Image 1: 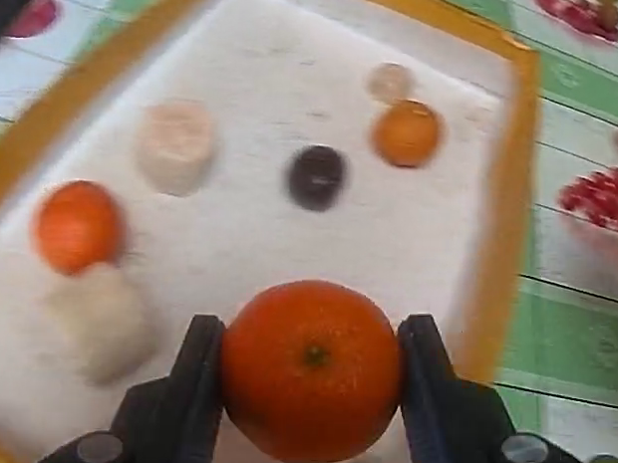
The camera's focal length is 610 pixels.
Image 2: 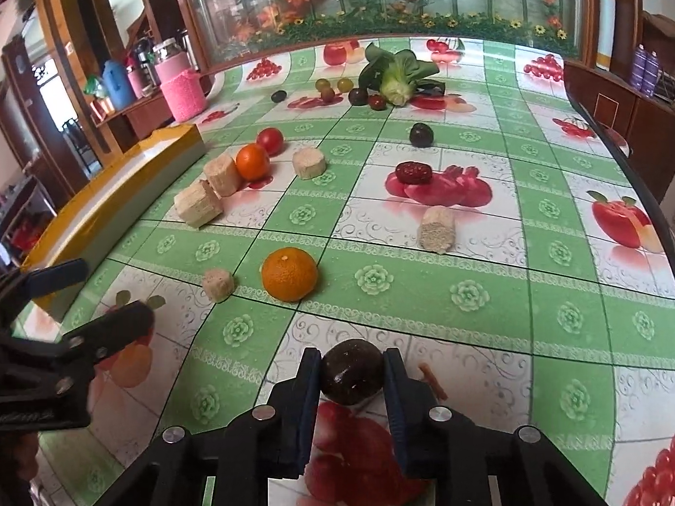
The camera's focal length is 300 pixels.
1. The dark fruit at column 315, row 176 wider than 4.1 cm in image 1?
No.
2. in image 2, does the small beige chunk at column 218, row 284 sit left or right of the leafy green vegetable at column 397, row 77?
left
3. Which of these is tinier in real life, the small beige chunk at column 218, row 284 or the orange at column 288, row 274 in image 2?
small beige chunk
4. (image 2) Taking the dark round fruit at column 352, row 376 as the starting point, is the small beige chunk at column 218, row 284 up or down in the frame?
up
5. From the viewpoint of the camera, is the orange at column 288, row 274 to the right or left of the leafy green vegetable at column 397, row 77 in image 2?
left
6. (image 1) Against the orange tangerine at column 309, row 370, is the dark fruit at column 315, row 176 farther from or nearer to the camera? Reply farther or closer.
farther
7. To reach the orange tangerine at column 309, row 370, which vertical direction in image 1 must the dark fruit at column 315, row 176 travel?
down
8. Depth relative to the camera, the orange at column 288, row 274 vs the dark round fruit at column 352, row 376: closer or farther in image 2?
farther
